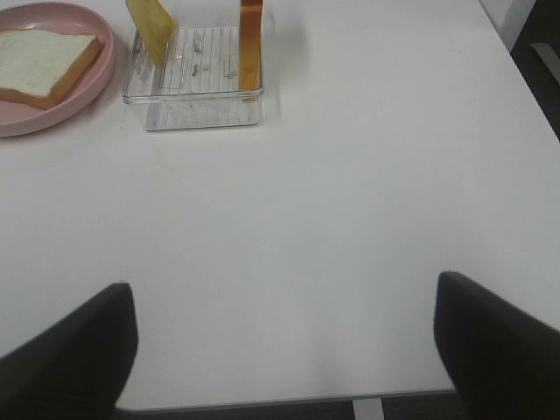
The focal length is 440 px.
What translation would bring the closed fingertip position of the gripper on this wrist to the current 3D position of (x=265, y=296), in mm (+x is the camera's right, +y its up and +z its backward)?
(-12, -47, -219)

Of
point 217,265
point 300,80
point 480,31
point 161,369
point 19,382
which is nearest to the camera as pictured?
point 19,382

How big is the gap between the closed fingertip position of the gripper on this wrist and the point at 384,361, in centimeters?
22.1

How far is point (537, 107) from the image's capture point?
1.467 ft

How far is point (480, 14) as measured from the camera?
1.768ft

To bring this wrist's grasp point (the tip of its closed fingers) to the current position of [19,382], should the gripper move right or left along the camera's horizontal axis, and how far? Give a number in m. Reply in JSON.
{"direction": "left", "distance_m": 0.043}

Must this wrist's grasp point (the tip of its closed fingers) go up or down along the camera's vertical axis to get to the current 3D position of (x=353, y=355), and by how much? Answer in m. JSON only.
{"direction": "down", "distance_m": 0.083}

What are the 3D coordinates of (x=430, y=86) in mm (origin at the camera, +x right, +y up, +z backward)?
(160, 116, -470)

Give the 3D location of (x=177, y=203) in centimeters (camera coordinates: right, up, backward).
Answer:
(-9.2, -0.8, -39.2)

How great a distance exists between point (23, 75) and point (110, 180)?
0.163 meters

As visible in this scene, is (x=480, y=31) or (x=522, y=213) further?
(x=480, y=31)

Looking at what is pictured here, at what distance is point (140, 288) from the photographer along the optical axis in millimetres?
346

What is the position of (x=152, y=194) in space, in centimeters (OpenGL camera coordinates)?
(-11.6, 0.0, -39.9)

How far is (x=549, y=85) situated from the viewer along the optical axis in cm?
140.6

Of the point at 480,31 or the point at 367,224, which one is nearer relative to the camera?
the point at 367,224

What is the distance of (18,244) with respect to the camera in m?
0.372

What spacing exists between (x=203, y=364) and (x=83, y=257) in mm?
137

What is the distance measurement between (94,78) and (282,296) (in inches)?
11.62

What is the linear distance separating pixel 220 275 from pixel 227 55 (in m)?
0.278

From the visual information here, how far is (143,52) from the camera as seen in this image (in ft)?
1.521

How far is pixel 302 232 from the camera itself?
0.371 metres

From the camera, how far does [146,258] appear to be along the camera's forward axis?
361 mm

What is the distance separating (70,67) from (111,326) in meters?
0.436

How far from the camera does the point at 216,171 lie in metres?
0.413

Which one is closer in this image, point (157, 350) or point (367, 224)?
point (157, 350)

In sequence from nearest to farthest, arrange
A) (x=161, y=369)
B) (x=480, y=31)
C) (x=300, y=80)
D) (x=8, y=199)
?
(x=161, y=369)
(x=8, y=199)
(x=300, y=80)
(x=480, y=31)

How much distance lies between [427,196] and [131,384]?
28.0 cm
